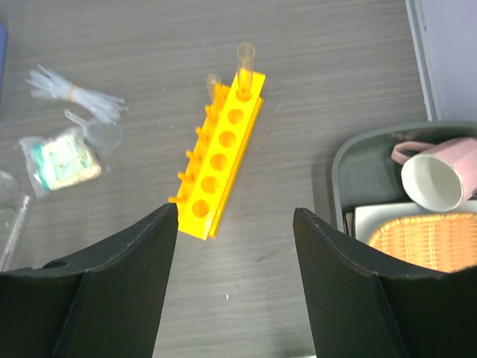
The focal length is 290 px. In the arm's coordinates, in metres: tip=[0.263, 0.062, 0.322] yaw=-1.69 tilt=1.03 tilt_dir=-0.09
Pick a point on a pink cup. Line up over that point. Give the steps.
Pink cup: at (440, 177)
Going straight down, the gripper lands at: (246, 221)
Error right in the picture ≈ 0.265 m
Error up in the picture ≈ 0.060 m
Picture right, in the arm's axes = (cos(yaw), sin(yaw)) = (cos(-1.69), sin(-1.69)) = (-0.119, -0.993)
Picture up, in the arm's axes = (-sin(yaw), cos(yaw)) = (0.993, -0.119)
Move = error right × picture right + error up × picture up = 0.265 × (-0.119, -0.993) + 0.060 × (0.993, -0.119) = (0.028, -0.270) m
Goal = tip + move = (0.263, 0.062) + (0.028, -0.270) = (0.291, -0.208) m
Length of the move = √(0.028² + (-0.270)²) = 0.271 m
Lined up already (within 0.02 m)? 0.271 ≥ 0.02, so no
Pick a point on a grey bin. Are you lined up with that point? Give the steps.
Grey bin: at (365, 174)
Going straight down, the gripper lands at: (246, 221)
Error right in the picture ≈ 0.187 m
Error up in the picture ≈ 0.073 m
Picture right, in the arm's axes = (cos(yaw), sin(yaw)) = (cos(-1.69), sin(-1.69)) = (-0.119, -0.993)
Picture up, in the arm's axes = (-sin(yaw), cos(yaw)) = (0.993, -0.119)
Move = error right × picture right + error up × picture up = 0.187 × (-0.119, -0.993) + 0.073 × (0.993, -0.119) = (0.050, -0.194) m
Goal = tip + move = (0.263, 0.062) + (0.050, -0.194) = (0.313, -0.132) m
Length of the move = √(0.050² + (-0.194)²) = 0.200 m
Lined up (within 0.02 m)? 0.200 ≥ 0.02, so no
